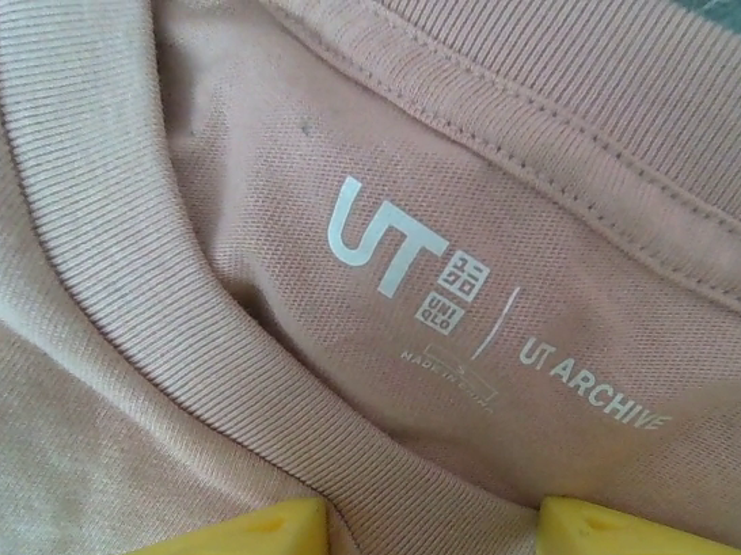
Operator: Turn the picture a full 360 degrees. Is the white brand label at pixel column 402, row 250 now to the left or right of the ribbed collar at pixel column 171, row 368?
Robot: right
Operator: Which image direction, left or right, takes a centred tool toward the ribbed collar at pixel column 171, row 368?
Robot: left
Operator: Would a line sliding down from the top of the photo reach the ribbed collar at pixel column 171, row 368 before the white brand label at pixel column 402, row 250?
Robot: no
